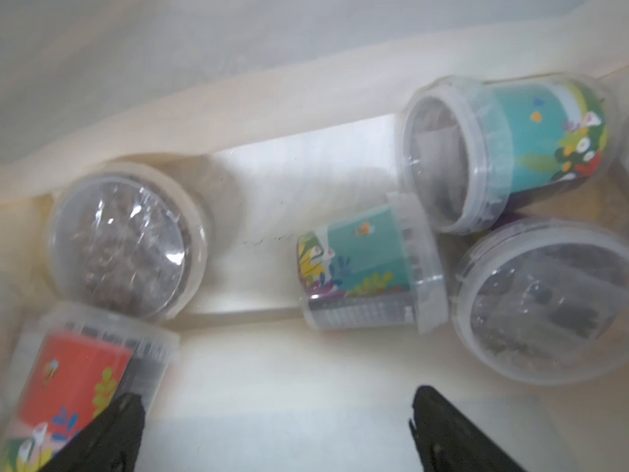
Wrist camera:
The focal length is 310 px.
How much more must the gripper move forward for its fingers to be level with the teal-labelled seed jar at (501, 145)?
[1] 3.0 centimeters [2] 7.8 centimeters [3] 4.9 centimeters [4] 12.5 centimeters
[2]
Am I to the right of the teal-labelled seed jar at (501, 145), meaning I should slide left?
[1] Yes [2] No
[2]
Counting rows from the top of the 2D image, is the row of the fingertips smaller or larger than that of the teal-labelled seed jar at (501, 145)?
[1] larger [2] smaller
[1]
